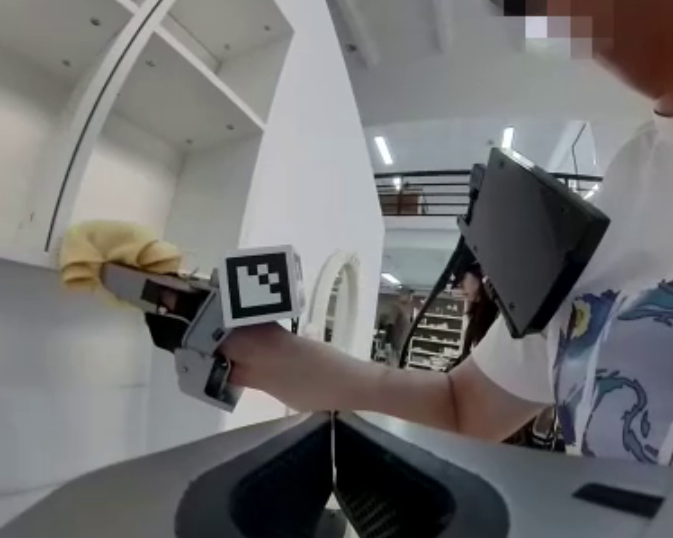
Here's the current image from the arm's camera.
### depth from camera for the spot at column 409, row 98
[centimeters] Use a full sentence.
The range from the camera to the spot at column 409, row 98 is 413.7 centimeters.

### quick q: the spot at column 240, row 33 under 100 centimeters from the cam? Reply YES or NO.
YES

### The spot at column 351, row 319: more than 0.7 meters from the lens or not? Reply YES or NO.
YES

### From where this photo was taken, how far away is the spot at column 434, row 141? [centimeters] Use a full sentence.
From the lens, the spot at column 434, row 141 is about 461.4 centimeters away.

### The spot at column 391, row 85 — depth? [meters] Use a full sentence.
The spot at column 391, row 85 is at a depth of 4.055 meters.

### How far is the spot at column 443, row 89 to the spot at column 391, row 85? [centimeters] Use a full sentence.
The vector from the spot at column 443, row 89 to the spot at column 391, row 85 has a length of 86.3 centimeters.

